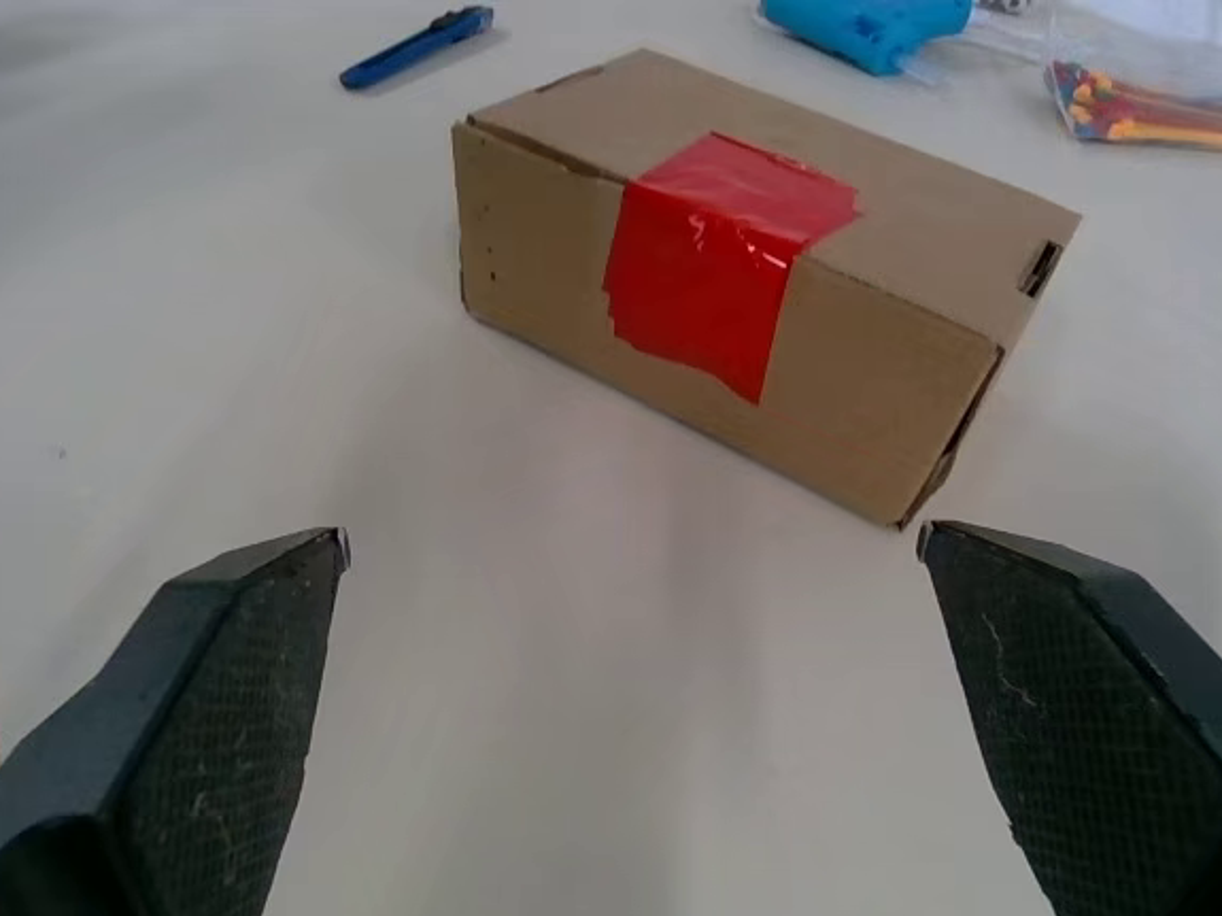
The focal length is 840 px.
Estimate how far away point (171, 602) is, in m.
0.072
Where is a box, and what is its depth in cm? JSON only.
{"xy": [787, 319], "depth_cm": 20.6}
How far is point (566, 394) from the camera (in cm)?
25.9
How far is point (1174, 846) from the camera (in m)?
0.060
